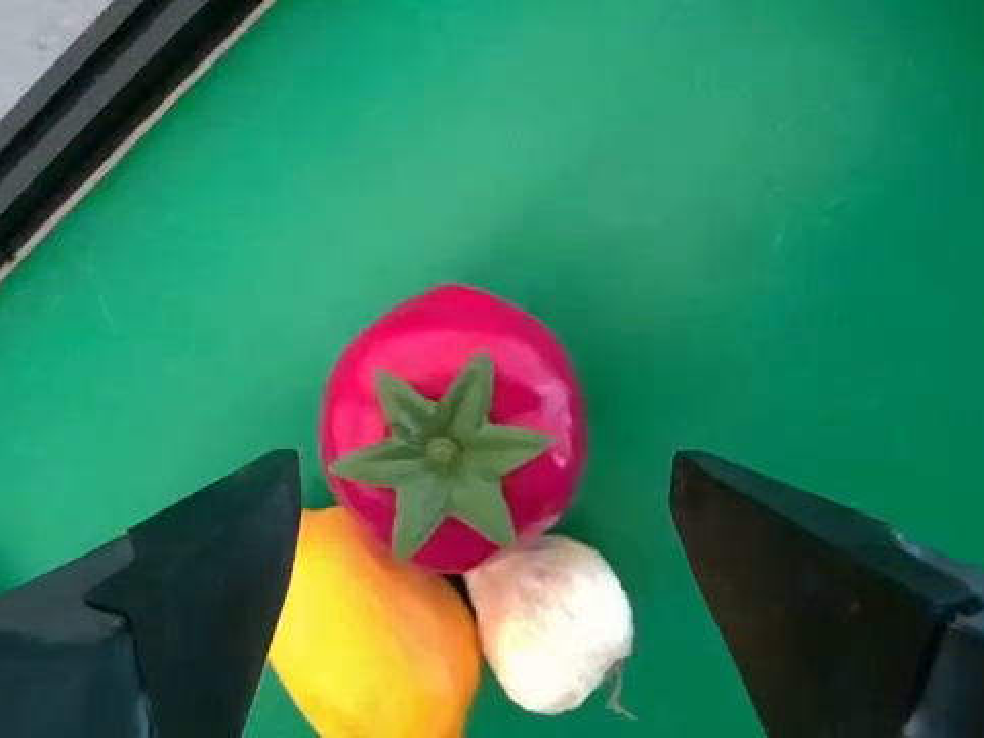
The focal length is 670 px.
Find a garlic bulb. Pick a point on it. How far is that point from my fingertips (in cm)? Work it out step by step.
Where the fingertips would meet: at (491, 492), depth ≈ 11.0 cm
Garlic bulb: at (554, 620), depth ≈ 16.7 cm
Ahead = object depth − fingertip depth = 16.7 − 11.0 = 5.7 cm
Right of the fingertips ≈ 2.1 cm
Down from the fingertips ≈ 4.3 cm
Total distance = √(ahead² + right² + down²) = √(5.7² + 2.1² + 4.3²) = 7.4 cm
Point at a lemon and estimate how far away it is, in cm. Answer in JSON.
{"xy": [374, 628], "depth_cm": 16.6}
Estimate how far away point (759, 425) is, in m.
0.20
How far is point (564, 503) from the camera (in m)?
0.15
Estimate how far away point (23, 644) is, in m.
0.04
